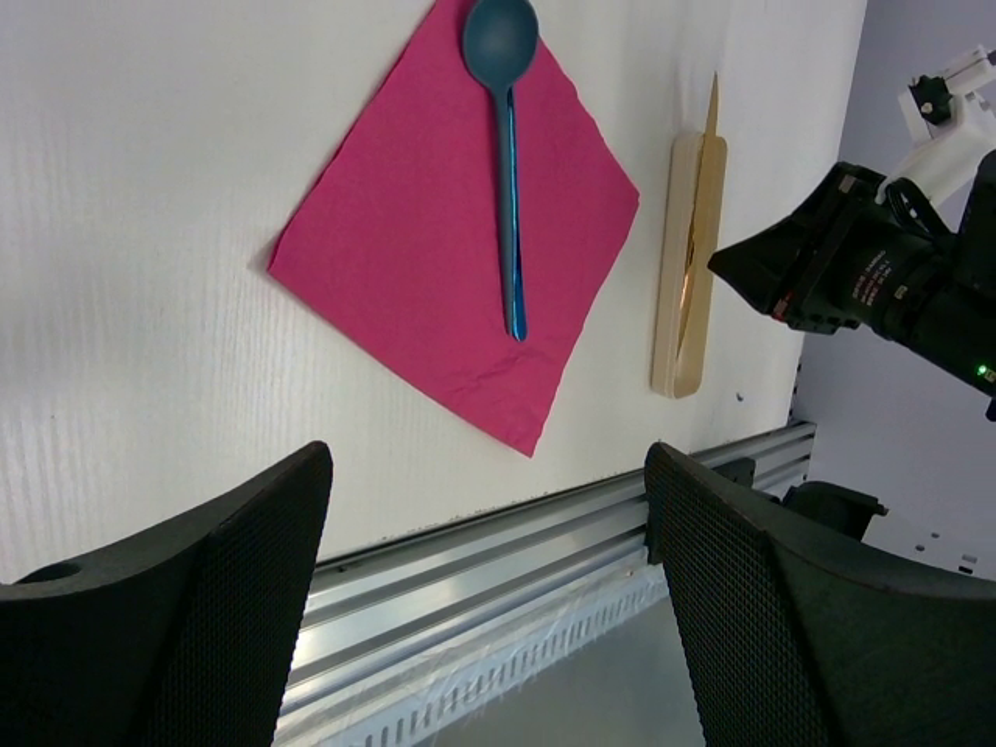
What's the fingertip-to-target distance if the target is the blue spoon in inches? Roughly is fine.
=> ~9 inches.
